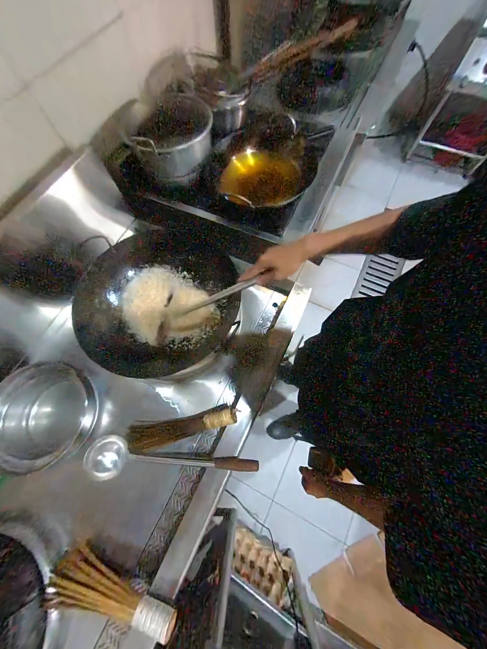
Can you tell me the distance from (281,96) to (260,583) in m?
2.211

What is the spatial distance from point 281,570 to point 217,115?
77.74 inches

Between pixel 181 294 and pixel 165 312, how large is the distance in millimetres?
83

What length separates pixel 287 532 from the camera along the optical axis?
121.8cm

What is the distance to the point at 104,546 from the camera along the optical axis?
24.92 inches

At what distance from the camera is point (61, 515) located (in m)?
0.651

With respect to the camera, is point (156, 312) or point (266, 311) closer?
point (156, 312)

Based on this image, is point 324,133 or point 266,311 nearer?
point 266,311

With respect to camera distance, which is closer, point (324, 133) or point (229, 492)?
point (324, 133)

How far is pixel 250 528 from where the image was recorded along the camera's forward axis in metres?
1.192

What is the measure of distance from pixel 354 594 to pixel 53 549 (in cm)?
141.0

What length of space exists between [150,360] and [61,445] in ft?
1.408

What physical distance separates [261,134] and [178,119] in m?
0.316

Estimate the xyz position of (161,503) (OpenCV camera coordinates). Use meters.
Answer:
(-0.261, 0.568, 0.738)

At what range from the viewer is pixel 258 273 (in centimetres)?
56.2

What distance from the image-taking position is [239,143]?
2.905 feet

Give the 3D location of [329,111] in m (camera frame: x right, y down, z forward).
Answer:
(0.518, -1.285, 1.399)

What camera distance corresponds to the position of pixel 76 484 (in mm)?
706

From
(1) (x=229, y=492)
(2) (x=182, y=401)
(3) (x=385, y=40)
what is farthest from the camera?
(3) (x=385, y=40)

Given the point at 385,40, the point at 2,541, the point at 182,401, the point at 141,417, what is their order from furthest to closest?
the point at 385,40
the point at 182,401
the point at 141,417
the point at 2,541

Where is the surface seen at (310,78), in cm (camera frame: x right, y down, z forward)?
(30.1, -110.2, 104.0)

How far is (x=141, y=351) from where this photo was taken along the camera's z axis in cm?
70.5

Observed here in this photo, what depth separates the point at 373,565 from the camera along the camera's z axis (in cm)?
123.7
